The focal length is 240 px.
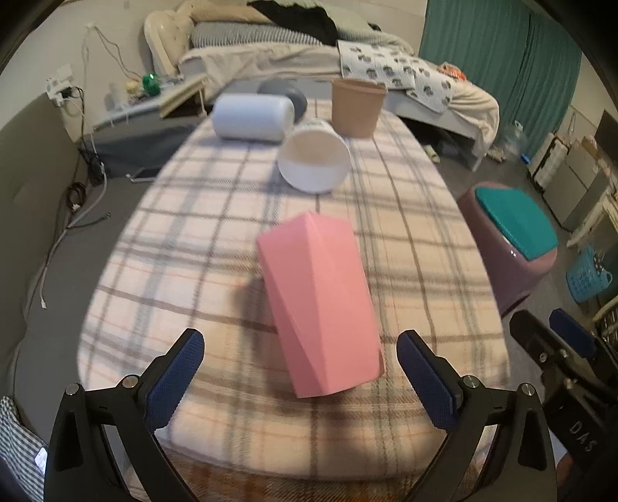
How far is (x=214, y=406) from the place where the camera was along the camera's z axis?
12.9cm

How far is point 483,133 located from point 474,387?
1.690 meters

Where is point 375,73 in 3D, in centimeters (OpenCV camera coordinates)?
(39.4, -99.9, 89.9)

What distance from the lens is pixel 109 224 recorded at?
1.561ft

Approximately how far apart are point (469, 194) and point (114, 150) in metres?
0.980

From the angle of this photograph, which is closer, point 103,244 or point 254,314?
point 254,314

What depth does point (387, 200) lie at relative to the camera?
0.249 m

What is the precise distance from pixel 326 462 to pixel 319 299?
10.6 centimetres

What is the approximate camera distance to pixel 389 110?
106.3 cm

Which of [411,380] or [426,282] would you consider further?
[426,282]

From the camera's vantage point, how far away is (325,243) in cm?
12.9

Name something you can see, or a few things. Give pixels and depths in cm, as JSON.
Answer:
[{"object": "pink cup", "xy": [320, 304], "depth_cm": 11.8}]

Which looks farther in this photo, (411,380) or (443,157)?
(443,157)

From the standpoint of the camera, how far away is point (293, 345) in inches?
4.69

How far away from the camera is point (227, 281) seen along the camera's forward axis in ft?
0.602

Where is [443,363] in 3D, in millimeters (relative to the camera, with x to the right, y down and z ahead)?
(55, 38, 74)

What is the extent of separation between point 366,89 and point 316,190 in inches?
9.35

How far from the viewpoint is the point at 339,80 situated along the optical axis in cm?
29.8
